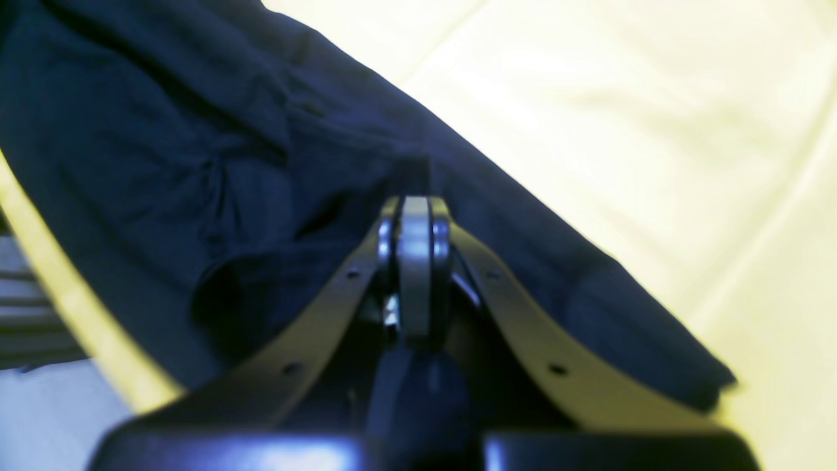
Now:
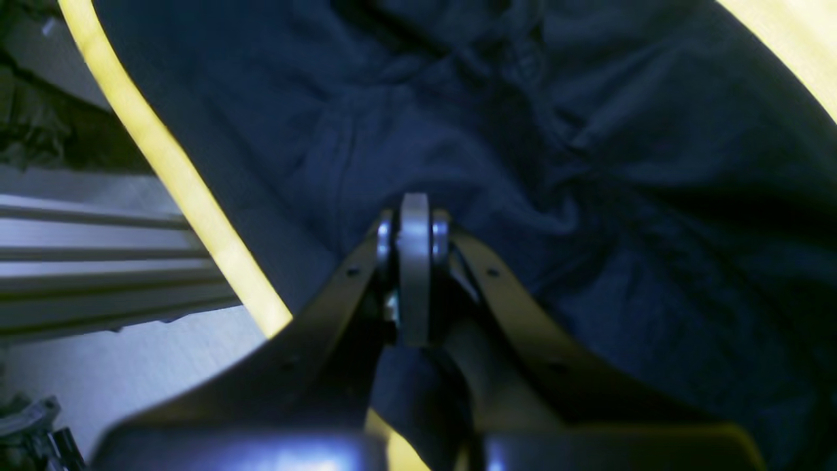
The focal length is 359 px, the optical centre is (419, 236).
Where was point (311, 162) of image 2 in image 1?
[152, 213]
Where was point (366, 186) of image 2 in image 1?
[198, 230]
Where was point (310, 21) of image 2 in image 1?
[153, 106]
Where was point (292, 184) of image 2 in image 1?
[135, 231]
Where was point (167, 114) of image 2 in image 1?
[17, 176]
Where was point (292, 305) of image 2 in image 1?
[133, 332]
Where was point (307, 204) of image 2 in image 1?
[148, 247]
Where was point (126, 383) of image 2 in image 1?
out of view
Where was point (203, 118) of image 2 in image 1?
[52, 180]
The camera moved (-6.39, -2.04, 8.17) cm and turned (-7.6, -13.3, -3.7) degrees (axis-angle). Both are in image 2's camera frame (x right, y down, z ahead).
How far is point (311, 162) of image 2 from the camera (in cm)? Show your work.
In image 1: (152, 213)
Lens distortion: small
With the camera's turn undone = (152, 213) rotated by (7.6, 13.3, 3.7) degrees = (264, 157)
Disparity in x = 264 - 311 = -47 px
Pixels from centre = 264 - 419 = -155 px
Depth = (focal length * move right - pixels from centre * move ahead) / disparity = (359 * (-6.39) - (-155) * 8.17) / (-47) = (-2294.01 - (-1266.35)) / (-47) = -1027.66 / (-47) = 21.9 cm
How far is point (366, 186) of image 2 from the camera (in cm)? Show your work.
In image 1: (198, 230)
Lens distortion: small
With the camera's turn undone = (198, 230) rotated by (7.6, 13.3, 3.7) degrees = (300, 174)
Disparity in x = 300 - 366 = -66 px
Pixels from centre = 300 - 419 = -119 px
Depth = (focal length * move right - pixels from centre * move ahead) / disparity = (359 * (-6.39) - (-119) * 8.17) / (-66) = (-2294.01 - (-972.23)) / (-66) = -1321.78 / (-66) = 20.0 cm
